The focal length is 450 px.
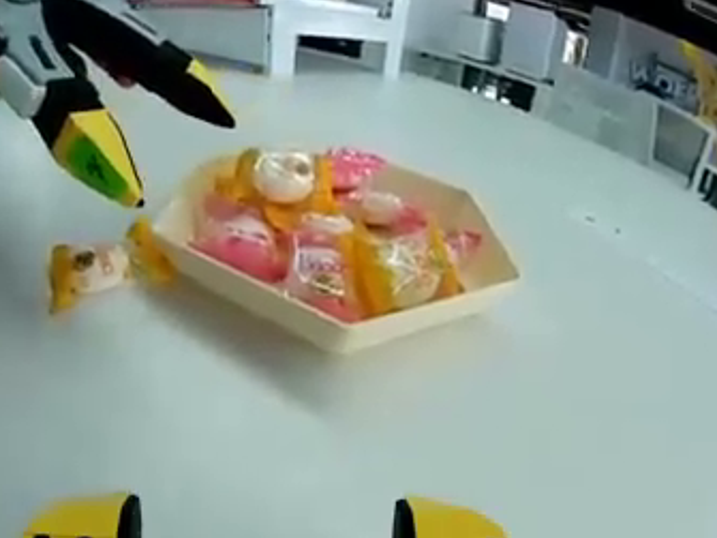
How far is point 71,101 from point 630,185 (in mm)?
764

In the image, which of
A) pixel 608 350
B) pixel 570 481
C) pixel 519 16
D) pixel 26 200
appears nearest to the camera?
pixel 570 481

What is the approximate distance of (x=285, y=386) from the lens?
18.6cm

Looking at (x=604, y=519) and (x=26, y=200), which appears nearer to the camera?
(x=604, y=519)

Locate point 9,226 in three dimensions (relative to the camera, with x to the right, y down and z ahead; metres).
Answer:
(-0.241, -0.033, 0.246)

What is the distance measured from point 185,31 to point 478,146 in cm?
76.9

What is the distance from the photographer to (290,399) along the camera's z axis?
18.0 cm

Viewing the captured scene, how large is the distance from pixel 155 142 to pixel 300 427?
360 mm

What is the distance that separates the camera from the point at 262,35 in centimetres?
77.5

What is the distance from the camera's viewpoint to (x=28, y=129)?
424mm

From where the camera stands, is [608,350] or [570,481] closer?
[570,481]

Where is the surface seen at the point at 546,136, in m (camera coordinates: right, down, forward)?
(0.372, -0.252, 0.795)

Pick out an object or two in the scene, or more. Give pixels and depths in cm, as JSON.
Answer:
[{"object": "white table", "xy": [589, 412], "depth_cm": 20.5}, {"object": "tan six-sided bowl", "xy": [407, 316], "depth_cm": 19.5}]

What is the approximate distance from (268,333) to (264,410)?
0.156ft

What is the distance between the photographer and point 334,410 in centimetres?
18.0

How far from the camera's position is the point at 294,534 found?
0.428 feet

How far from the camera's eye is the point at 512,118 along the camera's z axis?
2.822 ft

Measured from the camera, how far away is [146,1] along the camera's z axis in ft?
3.17
